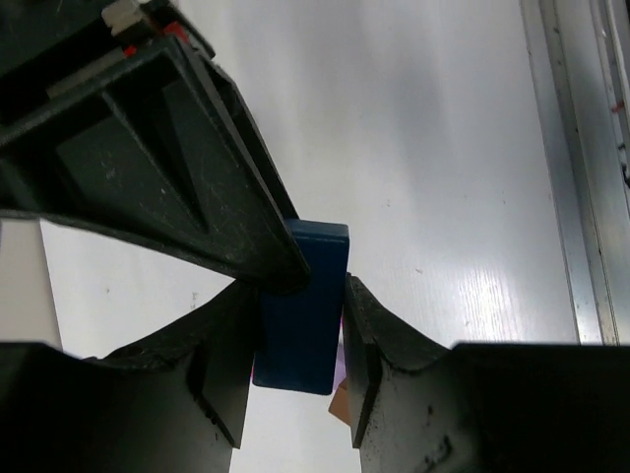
i need the depth for the surface at (474,254)
Report lengths in inches.
12.4 inches.
Relative to the surface at (159,47), how far back does the surface at (442,171) sit, in inches?
8.8 inches.
Tell me which of the surface at (610,83) and the surface at (401,397) is more distant from the lens.
The surface at (610,83).
Please tell me whether the surface at (598,50) or the surface at (260,415) is farther from the camera.
The surface at (260,415).
